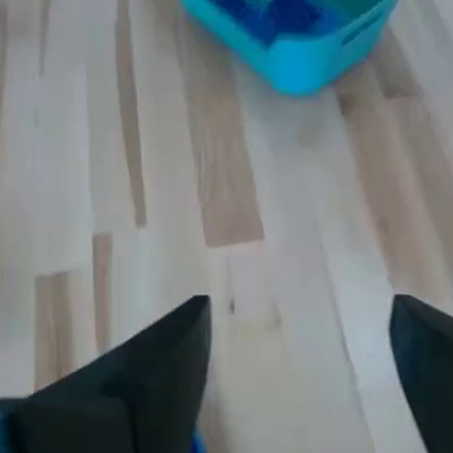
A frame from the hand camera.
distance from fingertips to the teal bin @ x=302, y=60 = 28.0cm.
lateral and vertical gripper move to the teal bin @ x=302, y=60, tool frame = Right 2.0cm / up 7.1cm.
